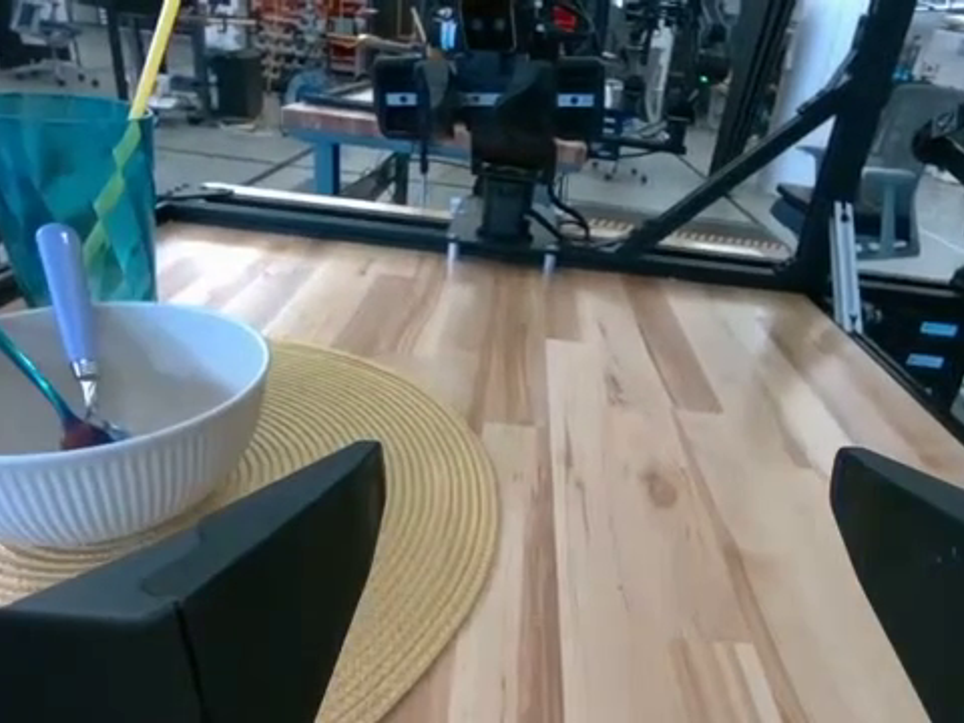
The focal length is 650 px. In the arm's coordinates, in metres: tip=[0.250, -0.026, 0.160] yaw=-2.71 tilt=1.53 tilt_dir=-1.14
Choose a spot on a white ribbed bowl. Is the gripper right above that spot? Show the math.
White ribbed bowl: pixel (25, 493)
Going straight down, the gripper lands: below the image
Gap right in the image ~ -0.203 m
Gap up in the image ~ 0.112 m
Image right, in the arm's axes = (cos(yaw), sin(yaw)) = (cos(-2.71), sin(-2.71)) = (-0.908, -0.418)
Image up, in the arm's axes = (-sin(yaw), cos(yaw)) = (0.418, -0.908)
Move = gap right * image right + gap up * image up = -0.203 * (-0.908, -0.418) + 0.112 * (0.418, -0.908) = (0.231, -0.017) m
Target = tip + move = (0.250, -0.026) + (0.231, -0.017) = (0.481, -0.043) m
Length of the move = sqrt(0.231**2 + (-0.017)**2) = 0.232 m
Lined up (within 0.02 m)? 0.232 >= 0.02, so no
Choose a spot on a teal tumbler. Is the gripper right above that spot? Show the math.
Teal tumbler: pixel (43, 137)
Going straight down, the gripper lands: below the image
Gap right in the image ~ -0.303 m
Gap up in the image ~ 0.282 m
Image right, in the arm's axes = (cos(yaw), sin(yaw)) = (cos(-2.71), sin(-2.71)) = (-0.908, -0.418)
Image up, in the arm's axes = (-sin(yaw), cos(yaw)) = (0.418, -0.908)
Move = gap right * image right + gap up * image up = -0.303 * (-0.908, -0.418) + 0.282 * (0.418, -0.908) = (0.393, -0.129) m
Target = tip + move = (0.250, -0.026) + (0.393, -0.129) = (0.643, -0.155) m
Length of the move = sqrt(0.393**2 + (-0.129)**2) = 0.414 m
Lined up (within 0.02 m)? 0.414 >= 0.02, so no
